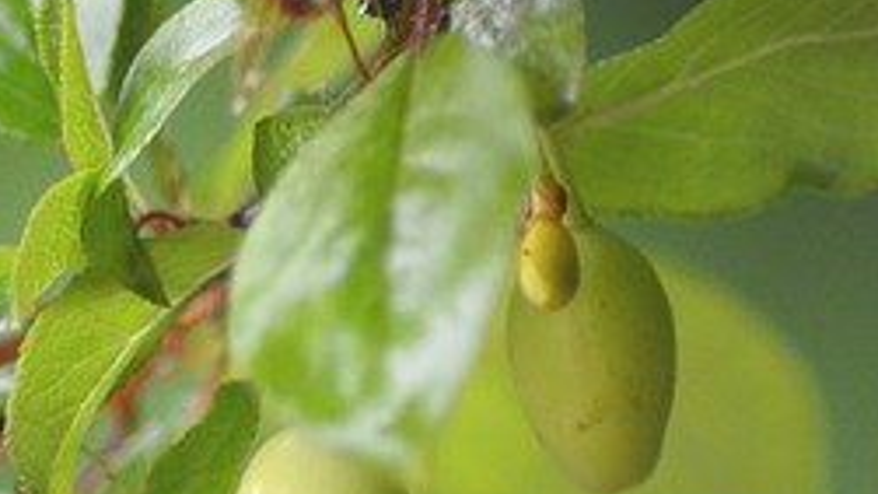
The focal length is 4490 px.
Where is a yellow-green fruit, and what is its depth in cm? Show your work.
Location: (599, 366)
Opposite edges: (596, 492), (603, 229)
Size in the image = √((603 - 596)² + (492 - 229)²) = 263 px
True size ≈ 2.0 cm
Depth = focal length × true size / size in the image = 4490 × 2.0 / 263 = 34.1 cm
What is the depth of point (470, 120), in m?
0.277
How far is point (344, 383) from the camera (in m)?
0.263
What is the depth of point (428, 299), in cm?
26.4
